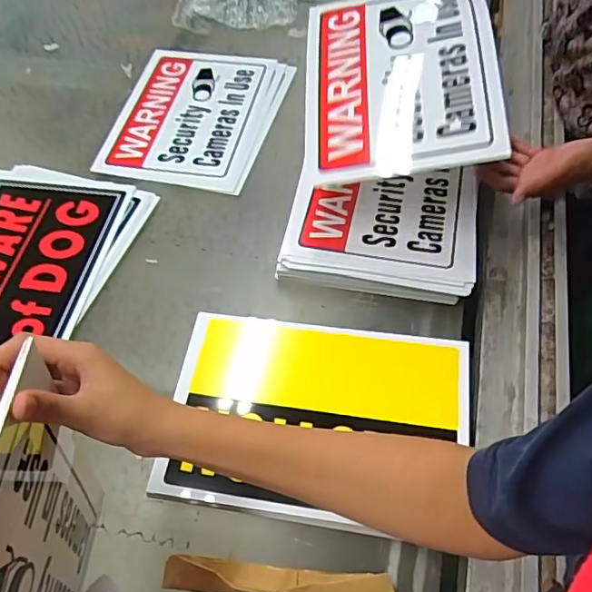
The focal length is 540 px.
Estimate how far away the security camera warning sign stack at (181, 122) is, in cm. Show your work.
Opposite edges: (91, 169), (296, 68)
True size ≈ 41.1 cm
Apparent size = √((296 - 91)² + (169 - 68)²) = 229 px
Distance from the camera = focal length · true size / apparent size = 540 · 41.1 / 229 = 96.9 cm
